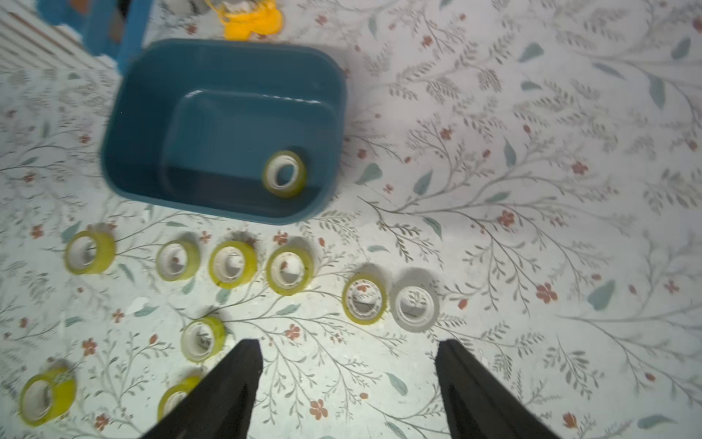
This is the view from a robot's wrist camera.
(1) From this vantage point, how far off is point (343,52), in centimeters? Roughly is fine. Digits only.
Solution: 31
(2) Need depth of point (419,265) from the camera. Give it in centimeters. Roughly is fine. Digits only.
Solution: 26
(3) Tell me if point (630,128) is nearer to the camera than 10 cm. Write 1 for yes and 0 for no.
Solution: 0
